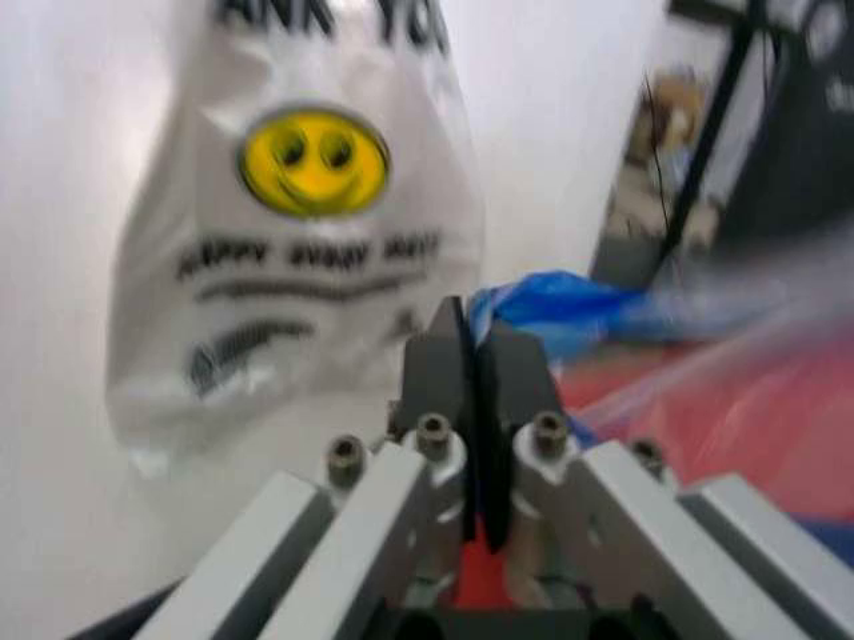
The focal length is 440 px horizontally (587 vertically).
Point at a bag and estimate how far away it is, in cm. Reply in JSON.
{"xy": [307, 220], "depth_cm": 33.7}
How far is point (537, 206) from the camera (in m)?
0.56
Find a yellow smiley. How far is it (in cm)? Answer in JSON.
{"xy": [312, 163], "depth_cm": 32.8}
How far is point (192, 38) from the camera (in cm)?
25.9
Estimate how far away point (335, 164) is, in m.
0.33
